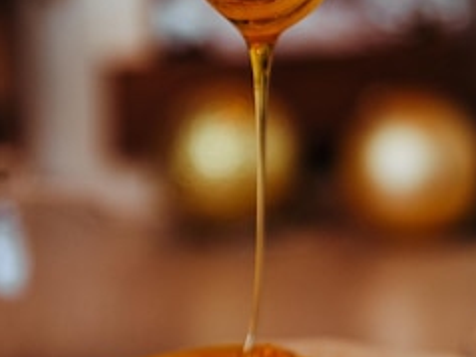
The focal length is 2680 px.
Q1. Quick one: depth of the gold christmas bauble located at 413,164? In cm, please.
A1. 111 cm.

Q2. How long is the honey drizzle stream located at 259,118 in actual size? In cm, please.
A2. 7 cm.

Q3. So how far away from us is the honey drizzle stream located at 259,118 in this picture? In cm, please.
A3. 59 cm.

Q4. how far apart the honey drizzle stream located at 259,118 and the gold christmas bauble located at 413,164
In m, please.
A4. 0.52 m.

